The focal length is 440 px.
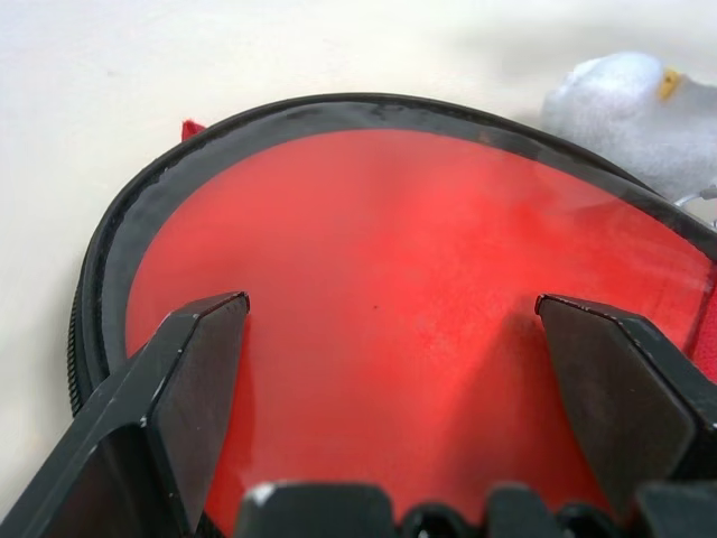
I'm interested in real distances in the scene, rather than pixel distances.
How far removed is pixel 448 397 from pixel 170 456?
0.06 m

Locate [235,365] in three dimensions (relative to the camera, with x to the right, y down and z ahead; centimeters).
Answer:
(-2.6, 2.0, 9.5)

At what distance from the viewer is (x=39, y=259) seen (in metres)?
0.13

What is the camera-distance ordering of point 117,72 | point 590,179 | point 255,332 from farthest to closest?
point 117,72 → point 590,179 → point 255,332

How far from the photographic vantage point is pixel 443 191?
0.14 meters

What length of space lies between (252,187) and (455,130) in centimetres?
7.9

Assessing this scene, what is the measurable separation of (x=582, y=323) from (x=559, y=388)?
18mm

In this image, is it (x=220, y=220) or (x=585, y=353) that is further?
(x=220, y=220)

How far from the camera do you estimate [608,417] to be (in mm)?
76

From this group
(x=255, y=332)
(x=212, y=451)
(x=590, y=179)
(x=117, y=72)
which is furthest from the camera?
(x=117, y=72)

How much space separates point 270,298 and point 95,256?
43 millimetres

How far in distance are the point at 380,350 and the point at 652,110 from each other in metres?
0.15

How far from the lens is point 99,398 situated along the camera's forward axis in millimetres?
62

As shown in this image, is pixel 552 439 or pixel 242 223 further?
pixel 242 223

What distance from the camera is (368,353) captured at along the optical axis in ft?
0.34

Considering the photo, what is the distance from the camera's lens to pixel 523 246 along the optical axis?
129 mm

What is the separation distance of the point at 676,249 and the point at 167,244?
14.6 cm

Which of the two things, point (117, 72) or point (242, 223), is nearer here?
point (242, 223)

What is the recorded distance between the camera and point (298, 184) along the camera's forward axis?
0.14 m

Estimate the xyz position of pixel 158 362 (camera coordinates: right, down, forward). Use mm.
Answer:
(-30, 14, 66)

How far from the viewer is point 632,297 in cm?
12.0

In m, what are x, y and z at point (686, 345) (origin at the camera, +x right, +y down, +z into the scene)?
(0.082, 0.019, 0.110)

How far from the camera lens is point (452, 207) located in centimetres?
13.6
